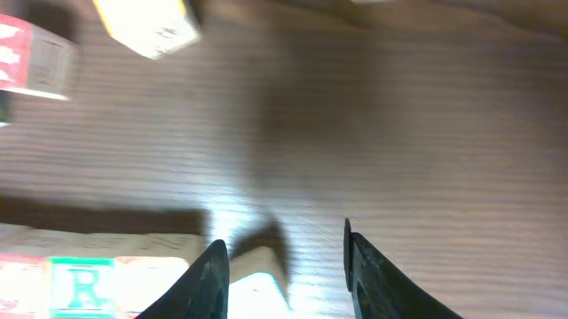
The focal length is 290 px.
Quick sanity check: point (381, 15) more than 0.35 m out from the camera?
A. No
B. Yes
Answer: A.
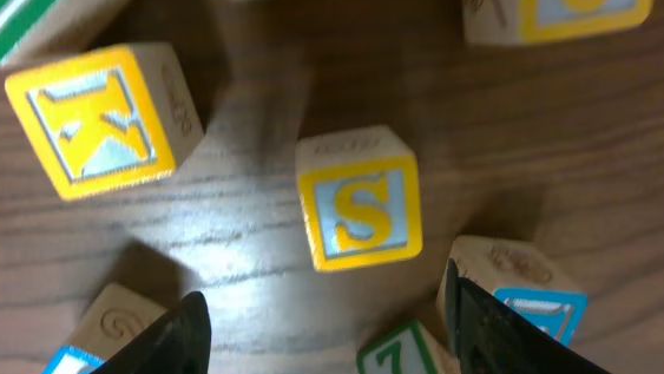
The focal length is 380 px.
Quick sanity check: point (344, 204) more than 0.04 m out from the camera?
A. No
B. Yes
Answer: B.
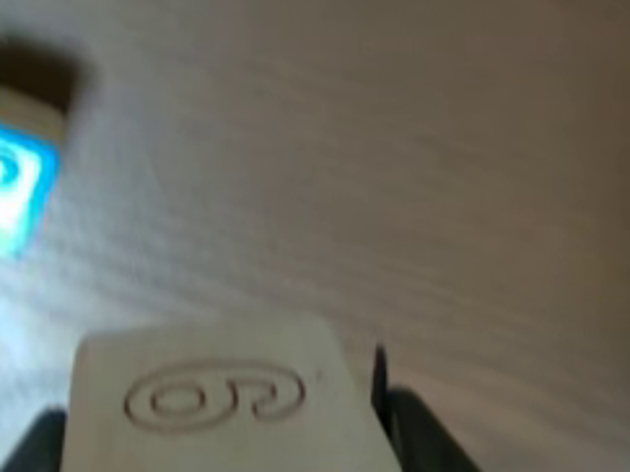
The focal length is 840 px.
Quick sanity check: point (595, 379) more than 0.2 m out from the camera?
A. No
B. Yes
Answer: B.
